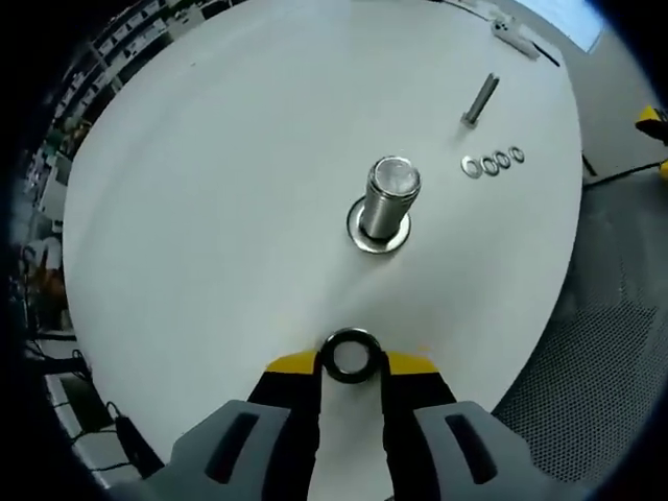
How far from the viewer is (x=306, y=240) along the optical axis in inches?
5.42

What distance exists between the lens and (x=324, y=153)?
0.15m

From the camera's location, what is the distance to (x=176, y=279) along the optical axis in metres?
0.14

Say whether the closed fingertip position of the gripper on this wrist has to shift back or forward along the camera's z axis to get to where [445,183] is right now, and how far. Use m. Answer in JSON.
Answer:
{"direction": "forward", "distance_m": 0.020}

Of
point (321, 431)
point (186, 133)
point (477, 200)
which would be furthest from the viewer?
point (186, 133)

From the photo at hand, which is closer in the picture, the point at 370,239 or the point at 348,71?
the point at 370,239

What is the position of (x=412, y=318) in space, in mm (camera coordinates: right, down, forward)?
(40, 39, 127)

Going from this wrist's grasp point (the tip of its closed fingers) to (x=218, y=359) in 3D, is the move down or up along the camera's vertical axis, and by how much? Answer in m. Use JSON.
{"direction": "down", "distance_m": 0.023}

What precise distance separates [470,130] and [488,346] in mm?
178

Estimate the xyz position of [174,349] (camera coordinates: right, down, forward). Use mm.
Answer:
(-137, 75, 124)

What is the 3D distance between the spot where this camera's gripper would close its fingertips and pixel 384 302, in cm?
3.4

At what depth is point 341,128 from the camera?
154 millimetres

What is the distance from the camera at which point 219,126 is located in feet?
0.53

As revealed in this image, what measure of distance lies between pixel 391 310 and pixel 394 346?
0.073 feet

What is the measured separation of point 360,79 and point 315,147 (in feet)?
0.33

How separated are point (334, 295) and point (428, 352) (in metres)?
0.07

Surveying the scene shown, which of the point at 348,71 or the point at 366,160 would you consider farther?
the point at 348,71

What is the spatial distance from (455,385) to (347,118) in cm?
21.6

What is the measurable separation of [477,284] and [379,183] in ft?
0.35

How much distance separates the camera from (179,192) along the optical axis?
14.9cm

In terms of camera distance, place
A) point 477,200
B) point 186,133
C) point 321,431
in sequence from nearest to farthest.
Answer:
point 321,431 → point 477,200 → point 186,133

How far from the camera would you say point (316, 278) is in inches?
5.25

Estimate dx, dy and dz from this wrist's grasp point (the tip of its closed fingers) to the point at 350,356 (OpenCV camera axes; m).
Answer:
(0.004, 0.011, 0.000)

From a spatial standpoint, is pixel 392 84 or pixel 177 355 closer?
pixel 177 355

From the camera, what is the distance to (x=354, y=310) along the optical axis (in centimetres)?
12.9

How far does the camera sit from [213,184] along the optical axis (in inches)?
5.84

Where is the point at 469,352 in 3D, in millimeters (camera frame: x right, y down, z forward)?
(82, 65, 122)
